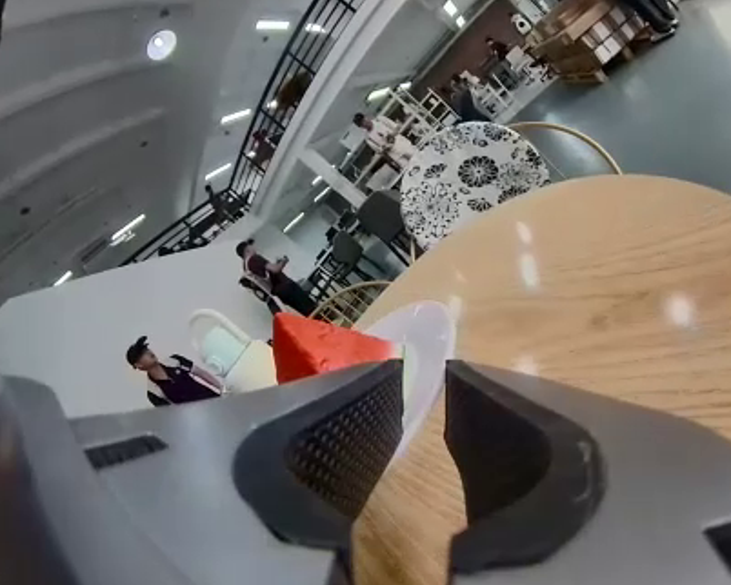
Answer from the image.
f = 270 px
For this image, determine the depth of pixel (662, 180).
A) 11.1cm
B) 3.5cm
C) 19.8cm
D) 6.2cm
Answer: A)
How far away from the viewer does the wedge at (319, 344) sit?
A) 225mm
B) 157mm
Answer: B)
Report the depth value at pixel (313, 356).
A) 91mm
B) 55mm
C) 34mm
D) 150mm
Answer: D)
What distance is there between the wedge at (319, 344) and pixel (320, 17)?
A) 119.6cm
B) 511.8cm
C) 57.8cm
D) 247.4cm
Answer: B)
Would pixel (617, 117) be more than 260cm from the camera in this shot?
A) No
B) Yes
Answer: A)
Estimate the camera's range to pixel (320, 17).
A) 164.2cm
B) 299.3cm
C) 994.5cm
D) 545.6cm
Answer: B)
